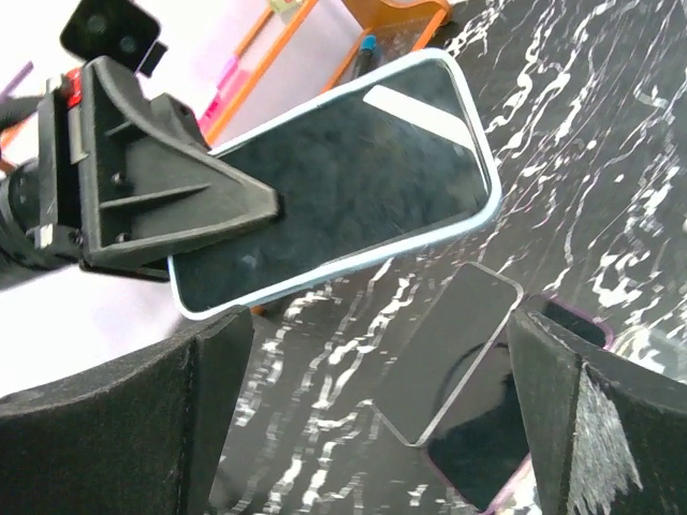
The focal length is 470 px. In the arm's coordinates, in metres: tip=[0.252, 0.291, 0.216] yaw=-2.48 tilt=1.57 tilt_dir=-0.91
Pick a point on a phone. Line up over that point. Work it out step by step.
Phone: at (345, 182)
Spot straight below the gripper: (600, 463)
Offset right in the image ≈ -0.009 m
Offset up in the image ≈ 0.063 m
Image right, in the arm's axes = (cos(yaw), sin(yaw)) = (cos(-2.48), sin(-2.48)) = (-0.789, -0.614)
Image up, in the arm's axes = (-sin(yaw), cos(yaw)) = (0.614, -0.789)
Move = offset right * image right + offset up * image up = -0.009 * (-0.789, -0.614) + 0.063 * (0.614, -0.789) = (0.046, -0.044) m
New position = tip + move = (0.252, 0.291) + (0.046, -0.044) = (0.298, 0.247) m
Distance to move = sqrt(0.046^2 + (-0.044)^2) = 0.064 m
Lined up before the move (within 0.02 m)? 0.064 >= 0.02, so no
